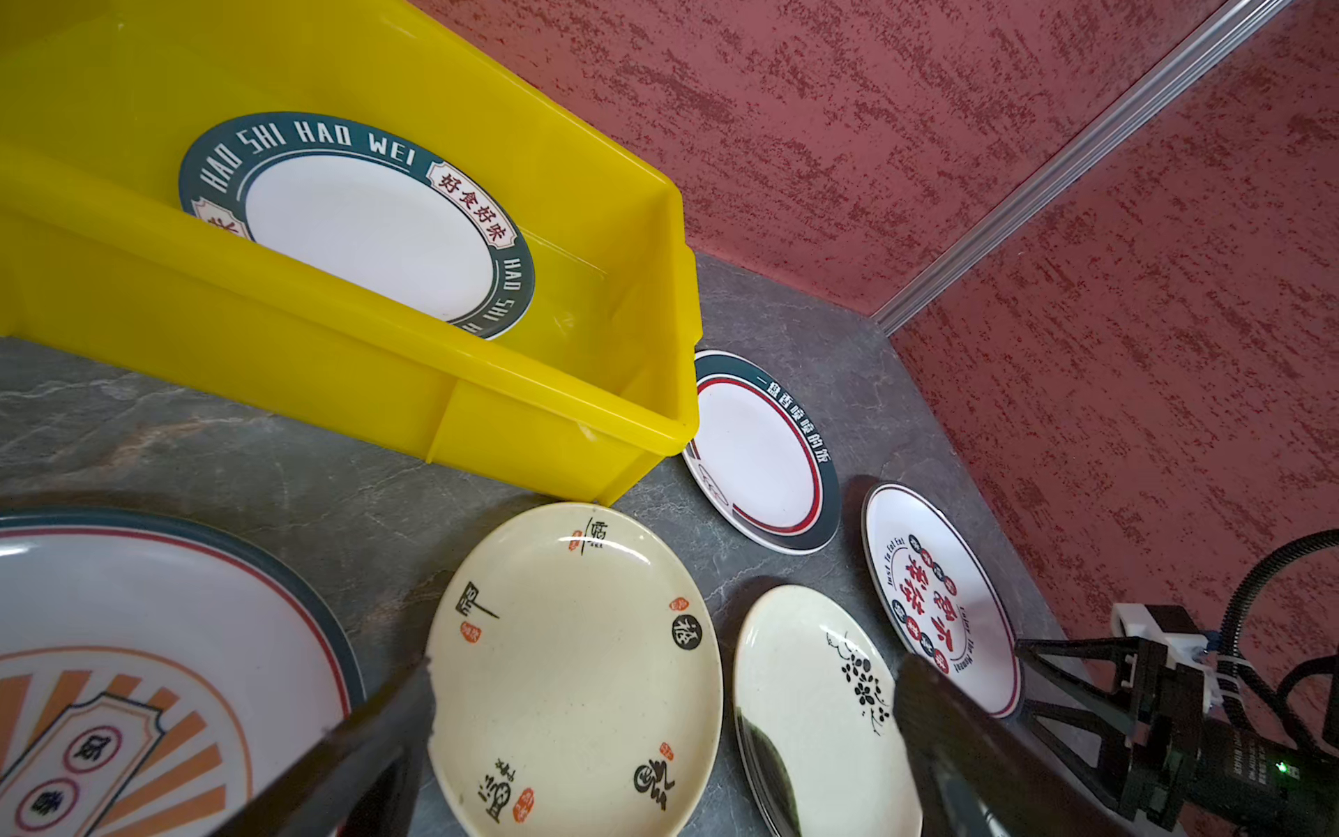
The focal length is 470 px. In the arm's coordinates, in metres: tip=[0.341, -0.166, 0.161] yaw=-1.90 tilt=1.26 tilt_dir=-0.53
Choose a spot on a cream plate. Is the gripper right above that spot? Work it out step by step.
Cream plate: pixel (574, 658)
Going straight down, the gripper lands at: (468, 777)
Offset right in the image ≈ 0.041 m
Offset up in the image ≈ 0.049 m
Image right, in the arm's axes = (cos(yaw), sin(yaw)) = (cos(-1.90), sin(-1.90)) = (-0.323, -0.946)
Image up, in the arm's axes = (-sin(yaw), cos(yaw)) = (0.946, -0.323)
Move = offset right * image right + offset up * image up = 0.041 * (-0.323, -0.946) + 0.049 * (0.946, -0.323) = (0.033, -0.055) m
Target = tip + move = (0.341, -0.166) + (0.033, -0.055) = (0.374, -0.221) m
Distance to move = sqrt(0.033^2 + (-0.055)^2) = 0.064 m
Lined up (within 0.02 m)? 0.064 >= 0.02, so no
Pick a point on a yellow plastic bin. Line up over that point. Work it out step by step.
Yellow plastic bin: pixel (560, 408)
Going straight down, the gripper lands at: (468, 777)
Offset right in the image ≈ -0.014 m, after correcting for the viewing angle (in raw pixels, the point is right of the landing spot)
Offset up in the image ≈ 0.109 m
Image right, in the arm's axes = (cos(yaw), sin(yaw)) = (cos(-1.90), sin(-1.90)) = (-0.323, -0.946)
Image up, in the arm's axes = (-sin(yaw), cos(yaw)) = (0.946, -0.323)
Move = offset right * image right + offset up * image up = -0.014 * (-0.323, -0.946) + 0.109 * (0.946, -0.323) = (0.108, -0.022) m
Target = tip + move = (0.341, -0.166) + (0.108, -0.022) = (0.449, -0.188) m
Distance to move = sqrt(0.108^2 + (-0.022)^2) = 0.110 m
Already lined up (within 0.02 m)? 0.110 >= 0.02, so no
